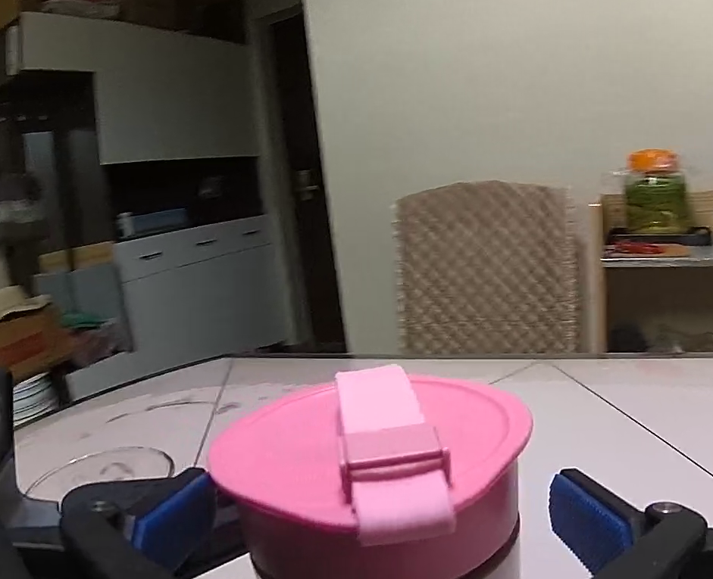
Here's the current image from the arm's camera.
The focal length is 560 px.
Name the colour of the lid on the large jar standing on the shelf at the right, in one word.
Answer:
Orange
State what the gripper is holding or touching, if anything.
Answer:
Nothing; its jaws are open
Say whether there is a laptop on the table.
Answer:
No, there is no laptop on the table.
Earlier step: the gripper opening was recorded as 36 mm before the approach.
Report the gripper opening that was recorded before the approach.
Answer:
36 mm
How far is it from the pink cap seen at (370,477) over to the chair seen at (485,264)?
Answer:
About 119 cm.
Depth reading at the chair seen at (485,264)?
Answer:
About 126 cm.
